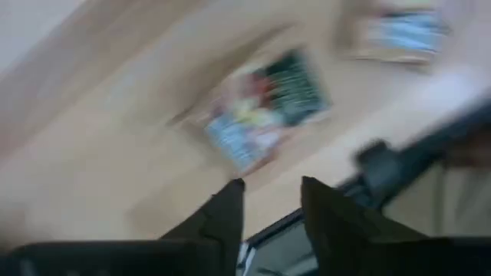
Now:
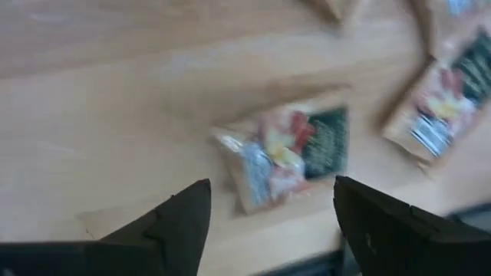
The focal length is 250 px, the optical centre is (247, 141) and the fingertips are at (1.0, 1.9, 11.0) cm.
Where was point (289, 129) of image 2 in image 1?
[247, 91]
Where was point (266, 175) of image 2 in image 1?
[248, 138]
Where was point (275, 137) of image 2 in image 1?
[238, 104]
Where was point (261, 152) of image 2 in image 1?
[231, 122]
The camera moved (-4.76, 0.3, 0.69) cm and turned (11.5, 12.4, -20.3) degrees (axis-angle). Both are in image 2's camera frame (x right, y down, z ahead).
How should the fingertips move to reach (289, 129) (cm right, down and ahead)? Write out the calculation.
Match in image 1: (247, 91)
Lens distortion: small
Without the rotation = (247, 91) rotated by (-11.5, -12.4, 20.3) degrees = (202, 134)
Shift in x = 202 - 289 = -87 px
Pixels from centre = 202 - 247 = -45 px
Depth = (focal length × move right - pixels from centre × move ahead) / shift = (250 × (-4.76) - (-45) × 0.69) / (-87) = (-1190 - (-31.05)) / (-87) = -1158.95 / (-87) = 13.3 cm
Right of the camera = (x - centre x) × depth / focal length = (289 - 247) × 13.3 / 250 = 2.2 cm
Down from the camera = (y - centre y) × depth / focal length = (129 - 141) × 13.3 / 250 = -0.6 cm
From the fingertips = (right, down, depth) - fingertips = (2.2, -0.6, 13.3) - (1.0, 1.9, 11.0) = (1.2, -2.5, 2.3) cm
Would the fingertips close on that exact spot? no
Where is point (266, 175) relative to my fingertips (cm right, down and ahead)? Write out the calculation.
Match in image 1: (248, 138)
Lens distortion: small
Without the rotation = (248, 138) rotated by (-11.5, -12.4, 20.3) degrees = (186, 179)
Shift in x = 186 - 266 = -80 px
Pixels from centre = 186 - 247 = -61 px
Depth = (focal length × move right - pixels from centre × move ahead) / shift = (250 × (-4.76) - (-61) × 0.69) / (-80) = (-1190 - (-42.09)) / (-80) = -1147.91 / (-80) = 14.3 cm
Right of the camera = (x - centre x) × depth / focal length = (266 - 247) × 14.3 / 250 = 1.1 cm
Down from the camera = (y - centre y) × depth / focal length = (175 - 141) × 14.3 / 250 = 1.9 cm
From the fingertips = (right, down, depth) - fingertips = (1.1, 1.9, 14.3) - (1.0, 1.9, 11.0) = (0.1, 0.0, 3.3) cm
Would the fingertips close on that exact spot? no
